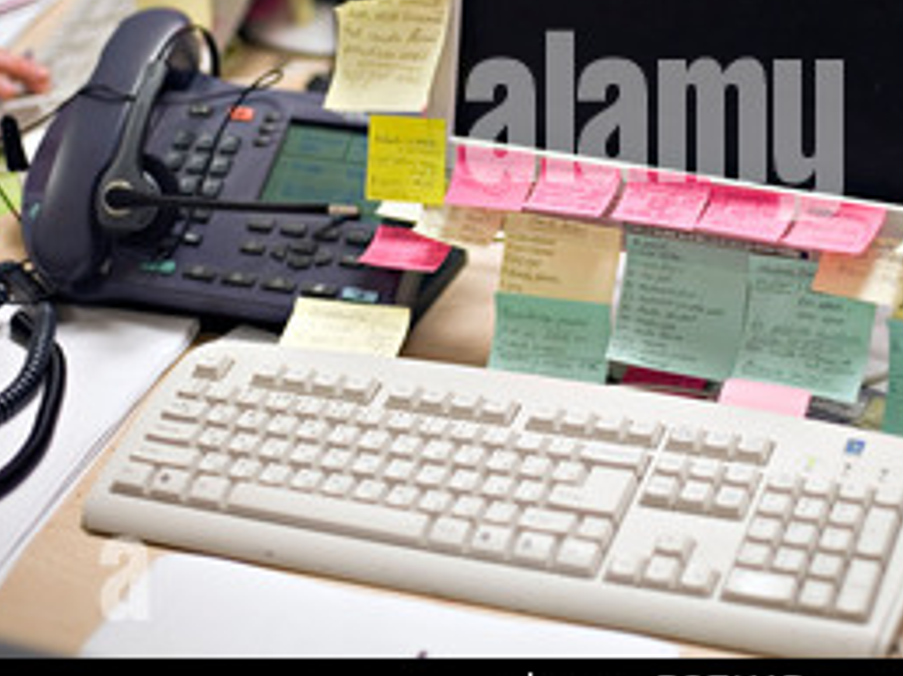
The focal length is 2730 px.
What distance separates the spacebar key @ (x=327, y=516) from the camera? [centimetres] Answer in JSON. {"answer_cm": 143.3}
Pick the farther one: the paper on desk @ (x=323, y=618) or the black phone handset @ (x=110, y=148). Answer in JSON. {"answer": "black phone handset"}
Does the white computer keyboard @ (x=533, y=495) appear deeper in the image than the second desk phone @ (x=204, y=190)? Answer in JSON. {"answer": false}
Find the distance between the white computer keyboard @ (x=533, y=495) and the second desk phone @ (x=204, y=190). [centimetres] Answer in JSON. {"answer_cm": 34.6}
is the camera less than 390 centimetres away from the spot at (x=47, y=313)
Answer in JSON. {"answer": true}
